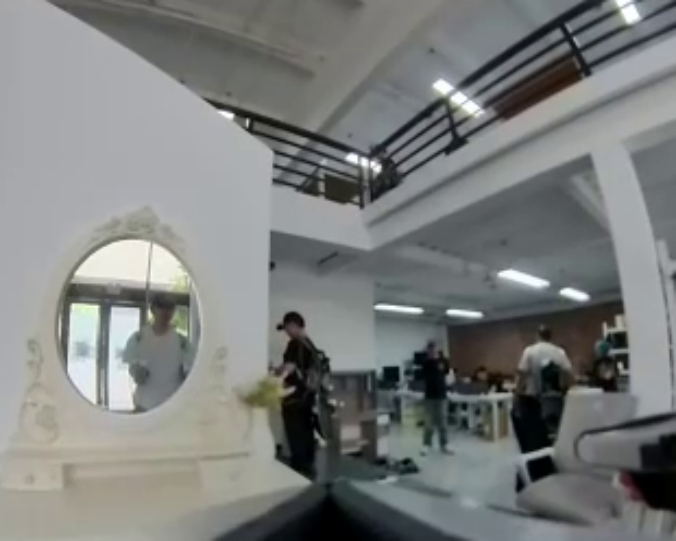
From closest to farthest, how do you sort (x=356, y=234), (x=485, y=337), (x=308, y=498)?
(x=308, y=498), (x=356, y=234), (x=485, y=337)

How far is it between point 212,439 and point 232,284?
54.2 cm

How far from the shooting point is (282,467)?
0.957 meters

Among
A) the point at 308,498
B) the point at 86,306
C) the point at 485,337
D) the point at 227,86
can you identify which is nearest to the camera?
the point at 308,498

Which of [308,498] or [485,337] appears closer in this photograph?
[308,498]

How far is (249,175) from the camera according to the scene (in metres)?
1.304

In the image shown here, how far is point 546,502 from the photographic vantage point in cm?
115.3

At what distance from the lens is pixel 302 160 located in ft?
11.230

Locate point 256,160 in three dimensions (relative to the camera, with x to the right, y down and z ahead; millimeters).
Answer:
(-334, -465, 1341)

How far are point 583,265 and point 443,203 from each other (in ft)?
11.140

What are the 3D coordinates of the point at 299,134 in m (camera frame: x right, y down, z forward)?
(-0.395, -1.476, 3.477)

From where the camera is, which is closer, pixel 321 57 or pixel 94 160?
pixel 94 160

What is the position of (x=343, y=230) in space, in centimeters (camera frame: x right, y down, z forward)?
(5.8, -41.7, 341.2)

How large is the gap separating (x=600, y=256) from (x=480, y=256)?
6.107 ft

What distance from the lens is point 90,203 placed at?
903 millimetres

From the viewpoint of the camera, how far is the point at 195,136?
1.192 metres

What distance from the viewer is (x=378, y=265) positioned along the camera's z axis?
4.277 metres

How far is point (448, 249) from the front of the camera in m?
4.205

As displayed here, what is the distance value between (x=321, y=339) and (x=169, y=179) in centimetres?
344.6

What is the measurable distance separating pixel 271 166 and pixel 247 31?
417.6cm

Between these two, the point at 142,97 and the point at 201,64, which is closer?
the point at 142,97

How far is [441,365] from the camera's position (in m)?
4.654

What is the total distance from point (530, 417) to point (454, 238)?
7.471 ft
